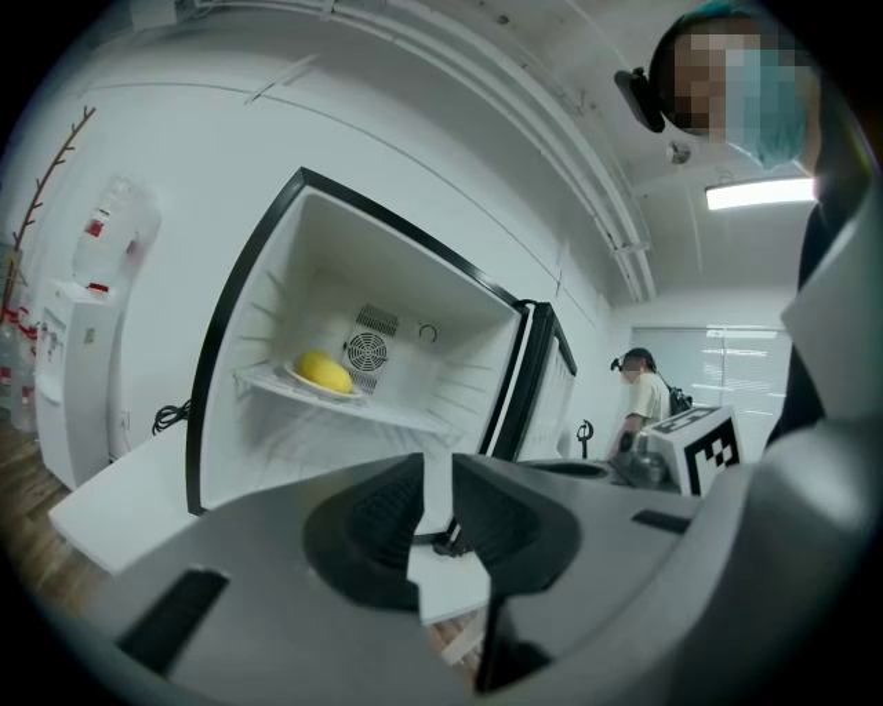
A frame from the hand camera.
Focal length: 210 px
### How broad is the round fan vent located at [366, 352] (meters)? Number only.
0.082

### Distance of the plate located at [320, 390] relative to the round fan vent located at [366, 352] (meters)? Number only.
0.184

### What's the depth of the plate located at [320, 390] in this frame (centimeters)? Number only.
25.2

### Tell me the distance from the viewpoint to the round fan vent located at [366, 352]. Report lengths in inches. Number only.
16.9

